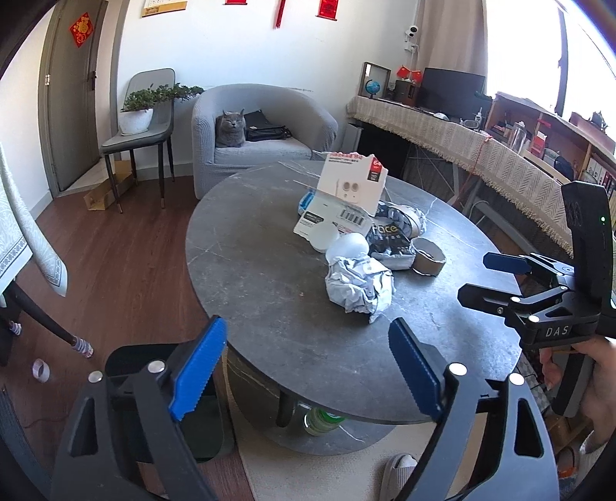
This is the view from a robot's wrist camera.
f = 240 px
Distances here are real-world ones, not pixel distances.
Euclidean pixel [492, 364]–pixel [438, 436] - 0.187 m
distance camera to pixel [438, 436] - 0.042 m
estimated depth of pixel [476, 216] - 1.024 m
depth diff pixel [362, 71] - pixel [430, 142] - 0.397 m
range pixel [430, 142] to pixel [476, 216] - 0.469 m
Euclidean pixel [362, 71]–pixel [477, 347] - 1.904 m
